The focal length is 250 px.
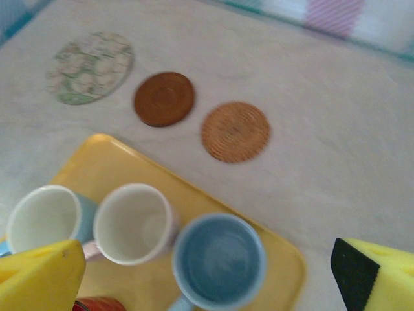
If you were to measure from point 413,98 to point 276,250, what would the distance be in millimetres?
311

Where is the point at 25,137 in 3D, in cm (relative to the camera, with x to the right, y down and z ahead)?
(-32.2, -3.4, 45.2)

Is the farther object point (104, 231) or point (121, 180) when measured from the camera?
point (121, 180)

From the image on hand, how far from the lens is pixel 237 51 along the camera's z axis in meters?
0.465

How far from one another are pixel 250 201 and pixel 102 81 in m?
0.353

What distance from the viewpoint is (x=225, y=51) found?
1.540 ft

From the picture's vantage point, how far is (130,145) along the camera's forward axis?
1.368 ft

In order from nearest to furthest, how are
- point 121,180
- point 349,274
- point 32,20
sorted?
1. point 349,274
2. point 121,180
3. point 32,20

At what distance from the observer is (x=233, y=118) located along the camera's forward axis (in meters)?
0.405

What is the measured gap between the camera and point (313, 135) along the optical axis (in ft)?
1.243

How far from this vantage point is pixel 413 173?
33.7cm

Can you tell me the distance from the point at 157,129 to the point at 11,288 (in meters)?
0.369

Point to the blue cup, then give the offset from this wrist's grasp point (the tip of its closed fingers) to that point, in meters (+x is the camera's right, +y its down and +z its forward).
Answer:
[219,260], offset (0.017, 0.097, 0.228)

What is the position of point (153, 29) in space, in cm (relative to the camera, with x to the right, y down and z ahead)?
(-10.4, -26.1, 52.0)

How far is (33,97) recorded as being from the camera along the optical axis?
1.604 ft

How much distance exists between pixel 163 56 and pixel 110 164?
0.232 m

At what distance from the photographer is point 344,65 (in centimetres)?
42.1

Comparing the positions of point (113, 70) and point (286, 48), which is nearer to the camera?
point (286, 48)
